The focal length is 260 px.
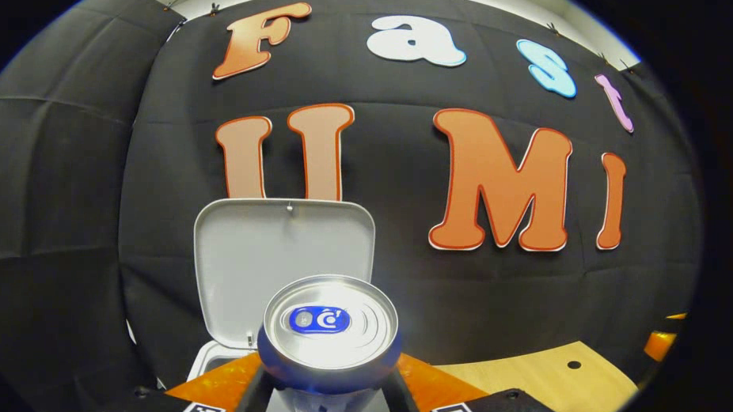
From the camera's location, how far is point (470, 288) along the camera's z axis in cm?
52.5

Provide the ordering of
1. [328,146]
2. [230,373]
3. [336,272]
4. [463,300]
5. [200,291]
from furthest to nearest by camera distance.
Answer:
[463,300], [328,146], [336,272], [200,291], [230,373]

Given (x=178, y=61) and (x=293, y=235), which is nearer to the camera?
(x=293, y=235)

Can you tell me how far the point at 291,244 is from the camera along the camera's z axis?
0.27 meters

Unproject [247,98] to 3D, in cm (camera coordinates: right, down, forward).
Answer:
(-28.7, -32.3, 54.3)

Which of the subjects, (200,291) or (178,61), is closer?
(200,291)

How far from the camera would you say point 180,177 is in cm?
52.3

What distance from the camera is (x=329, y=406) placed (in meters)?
0.08

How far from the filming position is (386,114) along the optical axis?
51.3 centimetres

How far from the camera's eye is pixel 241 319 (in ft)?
0.81

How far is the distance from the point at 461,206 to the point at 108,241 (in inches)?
34.76

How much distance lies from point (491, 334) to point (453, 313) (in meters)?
0.16

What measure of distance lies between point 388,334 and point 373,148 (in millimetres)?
466

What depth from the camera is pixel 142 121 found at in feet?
1.60

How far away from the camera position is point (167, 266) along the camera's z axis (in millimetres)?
501

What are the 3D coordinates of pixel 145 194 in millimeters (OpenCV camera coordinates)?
(-584, -56, 487)

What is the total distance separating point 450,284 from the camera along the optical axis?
52.6 centimetres

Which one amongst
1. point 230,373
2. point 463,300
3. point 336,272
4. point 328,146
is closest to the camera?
point 230,373

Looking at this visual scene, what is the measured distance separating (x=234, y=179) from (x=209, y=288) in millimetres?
391

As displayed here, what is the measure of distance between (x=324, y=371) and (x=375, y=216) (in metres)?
0.45

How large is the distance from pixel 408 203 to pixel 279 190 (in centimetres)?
28.3

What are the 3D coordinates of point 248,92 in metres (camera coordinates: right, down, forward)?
(-0.285, -0.346, 0.544)

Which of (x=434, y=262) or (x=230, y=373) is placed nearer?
(x=230, y=373)
